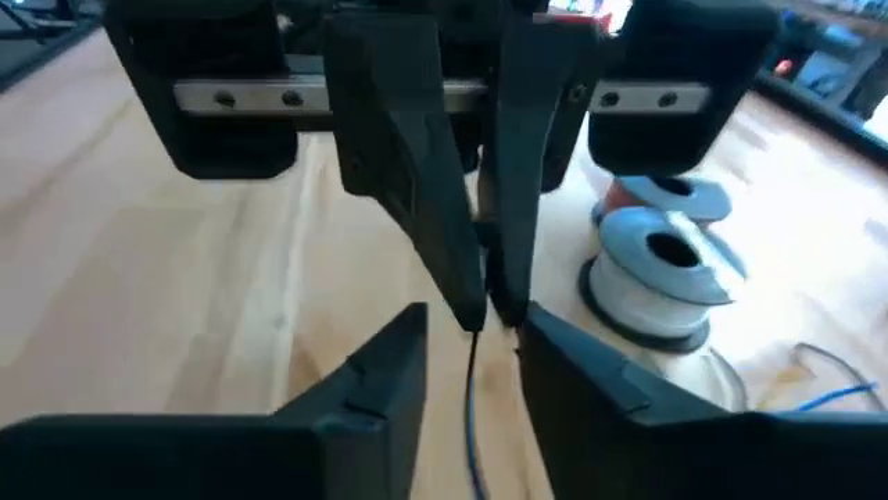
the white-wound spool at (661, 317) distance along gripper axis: 7.4 cm
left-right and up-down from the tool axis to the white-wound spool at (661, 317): 8.4 cm to the right and 3.9 cm down
